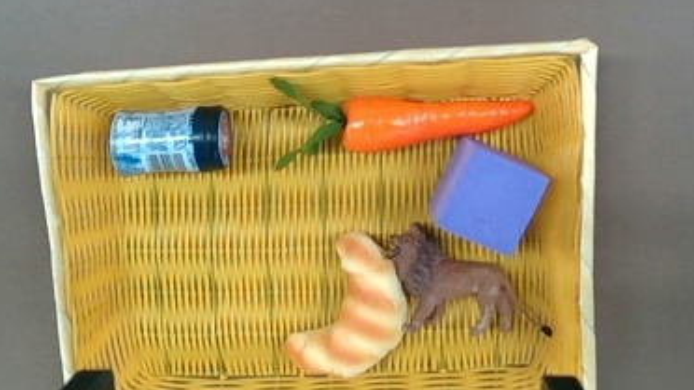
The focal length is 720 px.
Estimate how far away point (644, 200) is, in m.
0.56
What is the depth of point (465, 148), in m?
0.51
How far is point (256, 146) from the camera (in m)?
0.56
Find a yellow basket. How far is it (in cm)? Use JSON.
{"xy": [185, 275], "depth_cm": 57.1}
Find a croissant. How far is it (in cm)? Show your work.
Position in the image: (347, 348)
Edge pixels: (327, 373), (385, 256)
Size in pixels = √((385 − 327)² + (373 − 256)²) = 131 px
Real size ≈ 10.2 cm
Depth = focal length × real size / size in pixels = 720 × 10.2 / 131 = 56.1 cm
